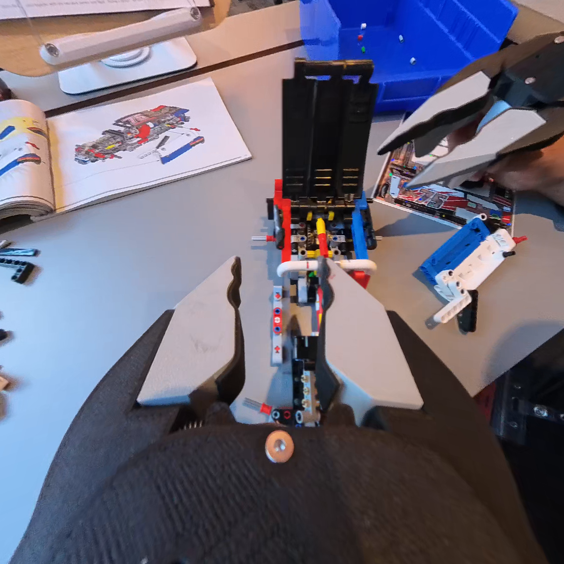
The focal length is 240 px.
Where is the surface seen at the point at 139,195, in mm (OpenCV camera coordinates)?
(-178, -108, 296)

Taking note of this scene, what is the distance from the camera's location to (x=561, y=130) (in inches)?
6.94

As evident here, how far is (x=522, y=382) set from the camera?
0.677 feet

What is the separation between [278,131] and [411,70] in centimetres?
27.4

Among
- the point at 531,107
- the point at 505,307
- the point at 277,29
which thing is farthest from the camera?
the point at 277,29

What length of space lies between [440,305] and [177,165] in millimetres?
353

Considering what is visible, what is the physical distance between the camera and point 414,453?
50 millimetres

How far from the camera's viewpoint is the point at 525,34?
331 millimetres

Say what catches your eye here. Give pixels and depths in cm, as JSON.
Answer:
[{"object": "car chassis", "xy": [320, 232], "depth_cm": 21.6}]

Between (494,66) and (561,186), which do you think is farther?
(561,186)

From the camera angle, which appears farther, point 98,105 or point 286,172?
point 98,105

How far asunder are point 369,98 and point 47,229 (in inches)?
14.02

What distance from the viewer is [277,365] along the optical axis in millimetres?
212

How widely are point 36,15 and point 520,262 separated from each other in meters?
0.619

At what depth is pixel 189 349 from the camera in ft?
0.249

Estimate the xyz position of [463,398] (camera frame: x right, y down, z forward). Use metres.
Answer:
(0.048, 0.031, 0.063)

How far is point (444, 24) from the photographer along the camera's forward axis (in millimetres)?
360

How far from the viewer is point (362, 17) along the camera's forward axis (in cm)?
45.3
